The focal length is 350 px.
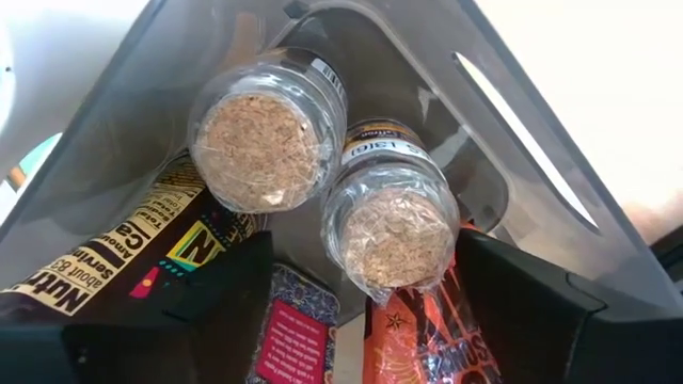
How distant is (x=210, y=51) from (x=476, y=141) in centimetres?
10.9

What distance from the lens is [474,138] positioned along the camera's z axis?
0.462ft

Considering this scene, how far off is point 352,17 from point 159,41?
0.229ft

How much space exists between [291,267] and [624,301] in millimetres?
132

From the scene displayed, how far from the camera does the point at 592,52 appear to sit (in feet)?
0.41

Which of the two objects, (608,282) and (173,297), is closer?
(173,297)

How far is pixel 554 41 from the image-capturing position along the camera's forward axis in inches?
4.87

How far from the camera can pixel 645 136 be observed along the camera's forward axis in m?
0.14

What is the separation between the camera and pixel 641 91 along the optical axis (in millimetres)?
130

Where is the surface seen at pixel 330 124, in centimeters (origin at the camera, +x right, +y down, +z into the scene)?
(-0.2, -1.6, 8.4)

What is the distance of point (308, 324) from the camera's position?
156 mm

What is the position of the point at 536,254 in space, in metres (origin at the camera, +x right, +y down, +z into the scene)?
(0.095, 0.031, 0.166)

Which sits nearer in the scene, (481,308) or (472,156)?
(481,308)

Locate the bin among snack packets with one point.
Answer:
(109,176)

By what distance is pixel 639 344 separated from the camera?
0.05m

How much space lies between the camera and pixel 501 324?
8.9cm

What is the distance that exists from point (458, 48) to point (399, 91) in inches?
1.01
